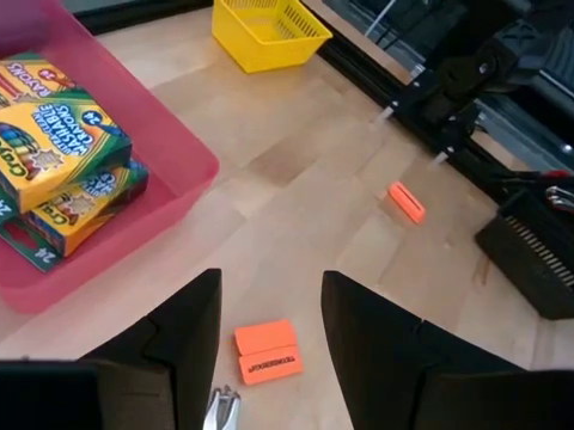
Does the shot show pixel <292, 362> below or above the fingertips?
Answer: In the shot, pixel <292, 362> is below the fingertips.
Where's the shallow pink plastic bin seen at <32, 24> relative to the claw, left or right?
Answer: The shallow pink plastic bin seen at <32, 24>? left.
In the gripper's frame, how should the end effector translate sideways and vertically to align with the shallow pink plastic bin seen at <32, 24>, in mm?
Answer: You'd move 207 mm left and 106 mm up.
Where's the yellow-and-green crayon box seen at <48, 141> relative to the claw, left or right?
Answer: The yellow-and-green crayon box seen at <48, 141>? left.
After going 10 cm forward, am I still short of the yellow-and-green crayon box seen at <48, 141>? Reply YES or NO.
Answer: YES
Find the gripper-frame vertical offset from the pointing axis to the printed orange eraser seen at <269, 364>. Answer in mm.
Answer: Go 155 mm down.
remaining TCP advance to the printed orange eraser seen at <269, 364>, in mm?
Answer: Close to 149 mm.
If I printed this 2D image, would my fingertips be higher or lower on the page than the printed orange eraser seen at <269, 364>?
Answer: The fingertips are higher in the 2D image.
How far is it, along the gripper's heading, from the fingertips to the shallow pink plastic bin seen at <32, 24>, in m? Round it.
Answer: Something like 0.32 m.
